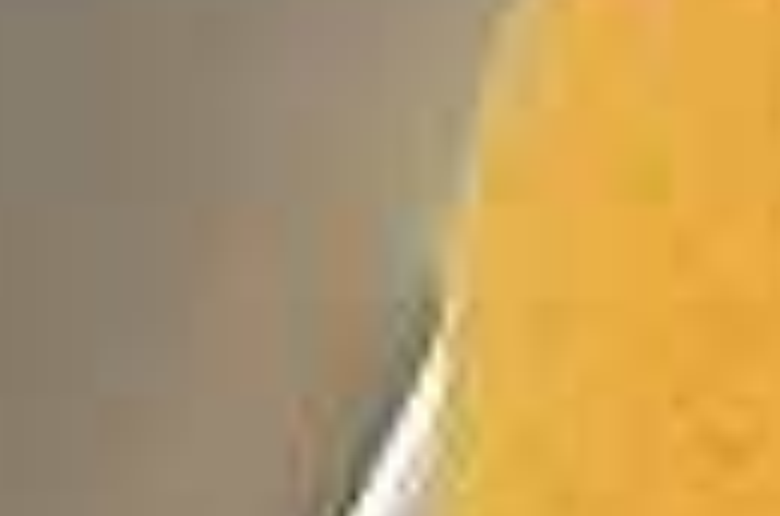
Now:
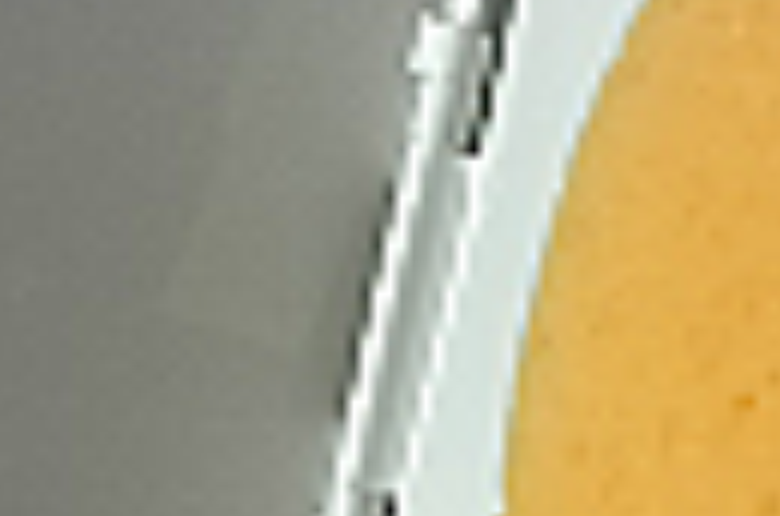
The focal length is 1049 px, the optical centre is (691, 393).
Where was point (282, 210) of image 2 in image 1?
[252, 316]
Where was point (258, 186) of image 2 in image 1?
[219, 271]
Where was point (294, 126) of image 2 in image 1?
[304, 182]
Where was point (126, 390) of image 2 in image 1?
out of view
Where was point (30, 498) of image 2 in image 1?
out of view
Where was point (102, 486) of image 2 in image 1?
out of view
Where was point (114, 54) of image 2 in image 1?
out of view
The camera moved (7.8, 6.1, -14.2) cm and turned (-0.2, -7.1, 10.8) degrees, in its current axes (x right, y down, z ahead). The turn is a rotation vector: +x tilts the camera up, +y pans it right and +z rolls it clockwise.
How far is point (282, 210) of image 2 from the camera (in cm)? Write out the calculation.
Match in image 1: (252, 316)
Lens distortion: small
With the camera's turn undone = (252, 316) rotated by (0.2, 7.1, -10.8) degrees = (391, 384)
Shift in y = 384 - 210 = 174 px
Pixels from centre = 384 - 393 = -9 px
Depth = (focal length * move down - pixels from centre * move ahead) / shift = (1049 * 6.1 - (-9) * (-14.2)) / 174 = (6398.9 - 127.8) / 174 = 6271.1 / 174 = 36.0 cm
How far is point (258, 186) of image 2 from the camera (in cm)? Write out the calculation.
Match in image 1: (219, 271)
Lens distortion: small
With the camera's turn undone = (219, 271) rotated by (0.2, 7.1, -10.8) degrees = (353, 348)
Shift in y = 348 - 186 = 162 px
Pixels from centre = 348 - 393 = -45 px
Depth = (focal length * move down - pixels from centre * move ahead) / shift = (1049 * 6.1 - (-45) * (-14.2)) / 162 = (6398.9 - 639) / 162 = 5759.9 / 162 = 35.6 cm
